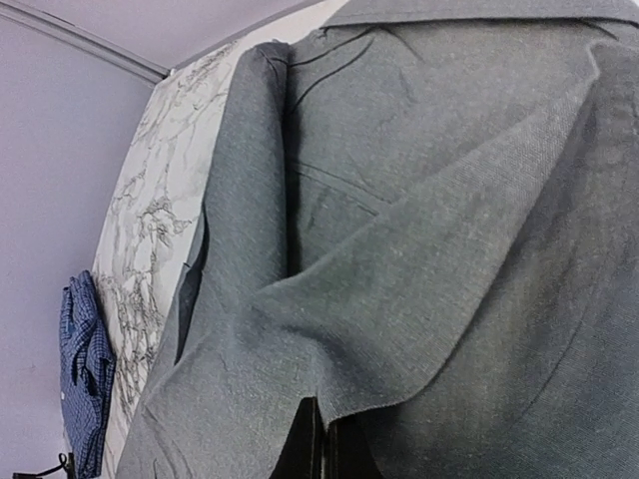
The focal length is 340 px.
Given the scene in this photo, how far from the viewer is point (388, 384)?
10.6 centimetres

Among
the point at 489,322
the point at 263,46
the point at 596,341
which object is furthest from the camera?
the point at 263,46

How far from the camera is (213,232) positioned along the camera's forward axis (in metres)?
0.18

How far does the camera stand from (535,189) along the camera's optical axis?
86mm

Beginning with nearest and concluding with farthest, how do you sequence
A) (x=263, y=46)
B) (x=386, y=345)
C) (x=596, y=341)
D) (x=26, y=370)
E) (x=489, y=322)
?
1. (x=596, y=341)
2. (x=489, y=322)
3. (x=386, y=345)
4. (x=263, y=46)
5. (x=26, y=370)

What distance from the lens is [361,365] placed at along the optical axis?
0.376 ft

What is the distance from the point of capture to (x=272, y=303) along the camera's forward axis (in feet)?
0.49

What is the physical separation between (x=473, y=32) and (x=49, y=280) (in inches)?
26.90

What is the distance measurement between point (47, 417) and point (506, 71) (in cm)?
87.7

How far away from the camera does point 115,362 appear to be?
326mm

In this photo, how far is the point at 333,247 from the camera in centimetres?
13.9

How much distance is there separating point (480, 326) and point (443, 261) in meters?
0.02

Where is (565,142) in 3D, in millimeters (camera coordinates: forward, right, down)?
(80, 75, -28)

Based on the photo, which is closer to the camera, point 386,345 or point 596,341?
point 596,341

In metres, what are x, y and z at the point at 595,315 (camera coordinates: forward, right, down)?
(0.069, 0.077, 0.021)

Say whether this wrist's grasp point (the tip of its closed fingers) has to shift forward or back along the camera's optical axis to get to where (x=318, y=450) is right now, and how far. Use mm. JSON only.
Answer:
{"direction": "back", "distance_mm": 24}

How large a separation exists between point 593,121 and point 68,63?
0.69 m

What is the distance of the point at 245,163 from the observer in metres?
0.16

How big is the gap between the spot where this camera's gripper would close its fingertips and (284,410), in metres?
0.05

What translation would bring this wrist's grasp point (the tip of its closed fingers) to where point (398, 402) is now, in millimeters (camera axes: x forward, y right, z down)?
(9, 28, 3)

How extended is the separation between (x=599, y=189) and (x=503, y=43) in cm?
6.5

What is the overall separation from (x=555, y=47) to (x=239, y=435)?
213mm

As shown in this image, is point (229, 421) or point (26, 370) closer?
point (229, 421)

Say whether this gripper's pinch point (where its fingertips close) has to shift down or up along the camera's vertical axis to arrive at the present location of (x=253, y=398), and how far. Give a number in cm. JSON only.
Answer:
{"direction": "down", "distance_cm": 2.5}

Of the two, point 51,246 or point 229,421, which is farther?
point 51,246

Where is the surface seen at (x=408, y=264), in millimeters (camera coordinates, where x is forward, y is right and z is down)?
(111, 32, 9)

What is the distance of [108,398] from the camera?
31.9cm
